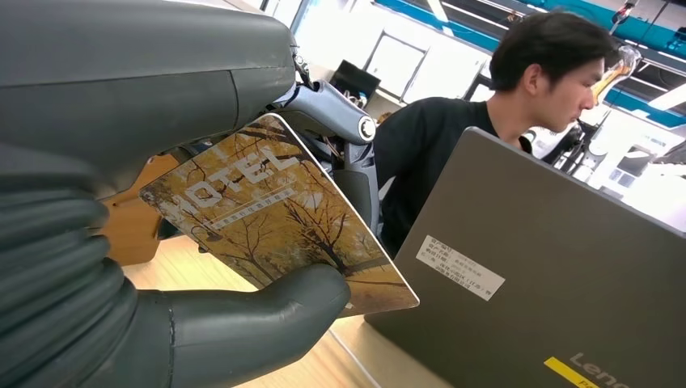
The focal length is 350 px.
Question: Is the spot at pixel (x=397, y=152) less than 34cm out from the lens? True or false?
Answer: False.

